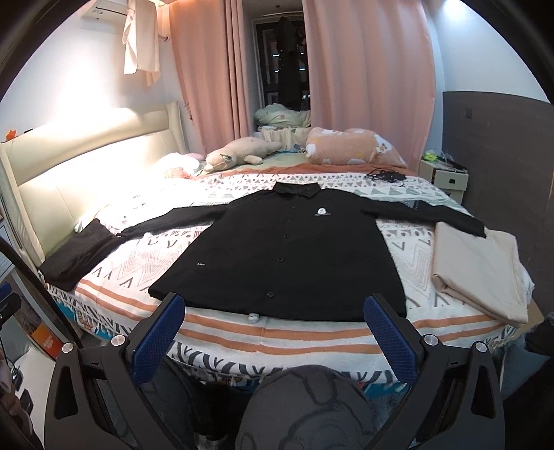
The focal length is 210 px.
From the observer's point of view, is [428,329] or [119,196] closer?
[428,329]

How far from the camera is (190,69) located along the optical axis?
4.996 ft

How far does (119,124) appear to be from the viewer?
3.568ft

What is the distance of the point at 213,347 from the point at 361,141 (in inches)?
55.39

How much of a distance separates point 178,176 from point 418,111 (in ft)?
6.94

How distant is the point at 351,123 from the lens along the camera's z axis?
1.66 m

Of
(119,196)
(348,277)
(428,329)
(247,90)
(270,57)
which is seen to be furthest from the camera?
(270,57)

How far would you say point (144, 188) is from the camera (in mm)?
1105

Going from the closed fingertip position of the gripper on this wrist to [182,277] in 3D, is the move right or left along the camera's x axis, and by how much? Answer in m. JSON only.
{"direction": "left", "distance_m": 0.189}

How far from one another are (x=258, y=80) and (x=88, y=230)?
2519 mm

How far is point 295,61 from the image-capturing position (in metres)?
1.75

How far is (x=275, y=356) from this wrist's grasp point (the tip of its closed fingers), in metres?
0.22

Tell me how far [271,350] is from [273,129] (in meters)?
1.99

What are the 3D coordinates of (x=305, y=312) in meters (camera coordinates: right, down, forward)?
(0.051, 0.119, 0.331)

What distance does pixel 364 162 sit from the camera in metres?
1.26

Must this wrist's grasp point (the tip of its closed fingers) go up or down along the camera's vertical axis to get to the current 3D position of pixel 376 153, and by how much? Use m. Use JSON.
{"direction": "up", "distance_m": 0.576}

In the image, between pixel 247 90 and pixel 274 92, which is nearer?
pixel 247 90

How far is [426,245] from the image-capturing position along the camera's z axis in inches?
17.66

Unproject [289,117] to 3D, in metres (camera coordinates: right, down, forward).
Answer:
(0.155, -1.170, 1.911)

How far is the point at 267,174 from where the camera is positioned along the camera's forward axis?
1.15m

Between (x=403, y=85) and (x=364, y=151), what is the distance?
1.02 m

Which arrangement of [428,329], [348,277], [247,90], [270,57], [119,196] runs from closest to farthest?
[428,329] < [348,277] < [119,196] < [247,90] < [270,57]

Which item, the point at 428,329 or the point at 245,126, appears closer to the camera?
the point at 428,329

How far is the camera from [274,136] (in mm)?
1883

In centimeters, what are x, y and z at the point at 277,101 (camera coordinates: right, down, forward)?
(4.8, -169.4, 237.6)

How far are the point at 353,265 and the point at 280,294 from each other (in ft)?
0.53

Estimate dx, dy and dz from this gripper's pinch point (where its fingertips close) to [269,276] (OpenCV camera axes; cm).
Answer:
(-0.8, 3.9, 29.1)
